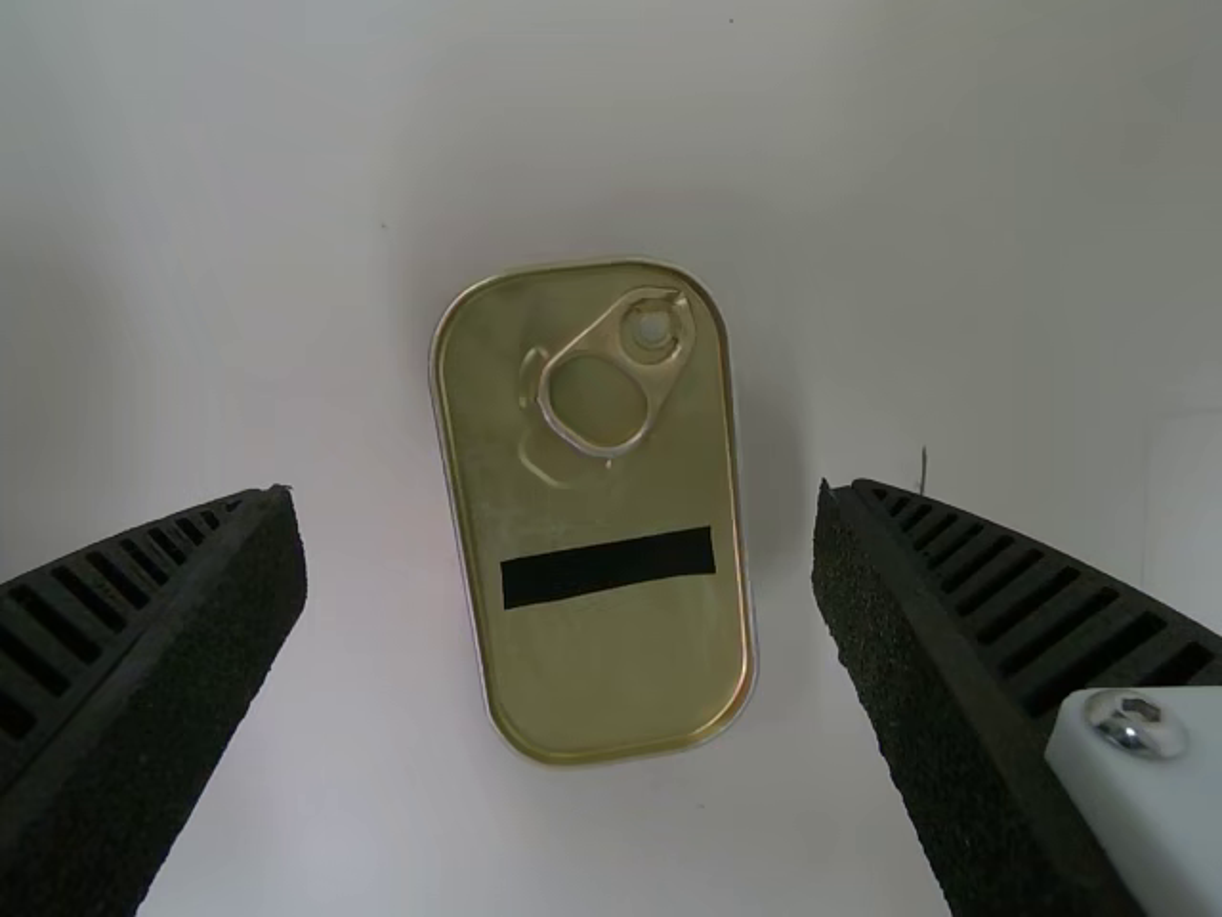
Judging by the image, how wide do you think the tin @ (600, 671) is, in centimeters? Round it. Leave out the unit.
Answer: 6
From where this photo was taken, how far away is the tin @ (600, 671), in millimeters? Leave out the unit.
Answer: 154
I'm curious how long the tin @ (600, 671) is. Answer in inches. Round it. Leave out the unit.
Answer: 4
